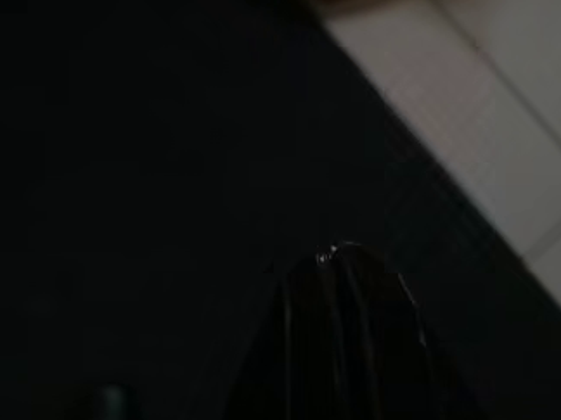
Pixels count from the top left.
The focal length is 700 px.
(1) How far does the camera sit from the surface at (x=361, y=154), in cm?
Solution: Its depth is about 69.7 cm.
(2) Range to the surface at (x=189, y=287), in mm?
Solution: I'd say 660 mm.
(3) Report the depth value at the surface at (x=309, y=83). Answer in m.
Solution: Approximately 0.701 m.
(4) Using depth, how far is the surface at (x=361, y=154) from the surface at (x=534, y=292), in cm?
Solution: Close to 21.9 cm.
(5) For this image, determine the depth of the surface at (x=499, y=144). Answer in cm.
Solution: The surface at (x=499, y=144) sits about 72.0 cm away.
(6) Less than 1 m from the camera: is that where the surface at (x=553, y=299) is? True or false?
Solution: True.
